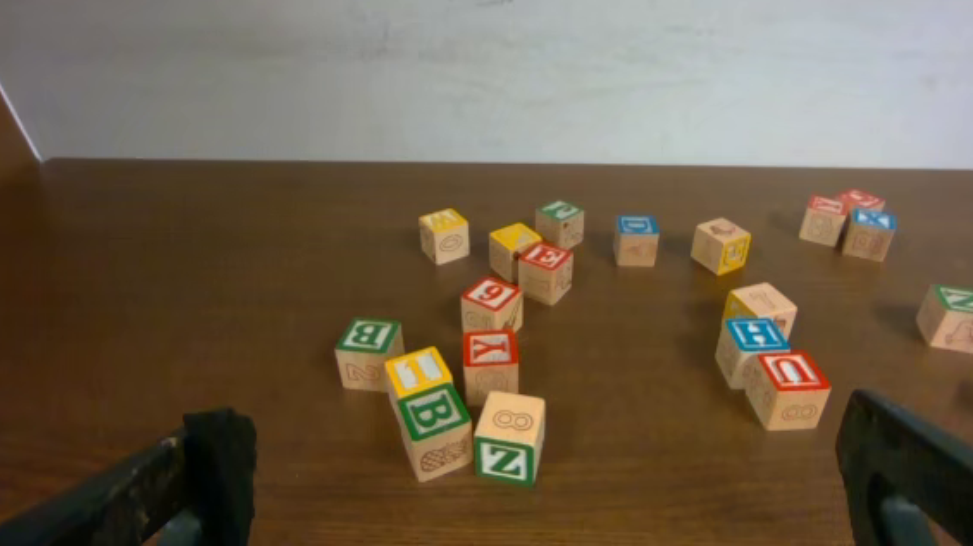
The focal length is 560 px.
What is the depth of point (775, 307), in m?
0.353
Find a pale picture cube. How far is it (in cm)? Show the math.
Pixel: (369, 345)
Edges: (368, 319), (368, 390)
Apparent size = 390 - 319 = 71 px
Physical size ≈ 4.1 cm
Distance from the camera = focal length * physical size / apparent size = 560 * 4.1 / 71 = 32.3 cm
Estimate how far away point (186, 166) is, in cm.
61.7
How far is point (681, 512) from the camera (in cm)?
26.5
